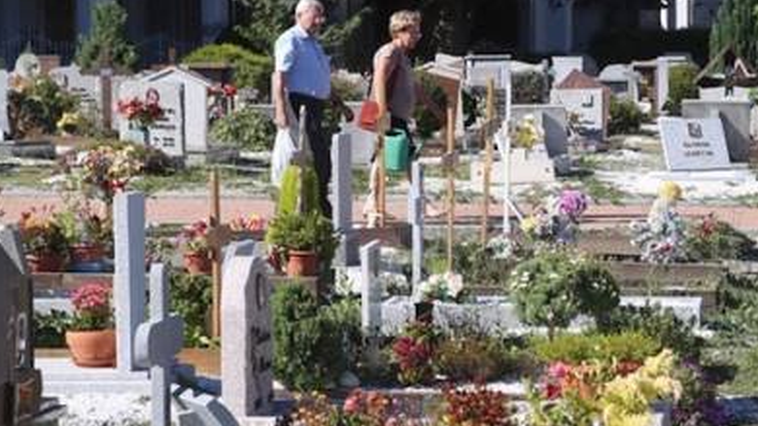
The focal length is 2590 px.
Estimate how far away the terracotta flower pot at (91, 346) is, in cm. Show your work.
Edges: (66, 348), (116, 348)
Real size ≈ 29.7 cm
Size in the image = 116 - 66 = 50 px
Distance = focal length * real size / size in the image = 2590 * 29.7 / 50 = 1538.5 cm
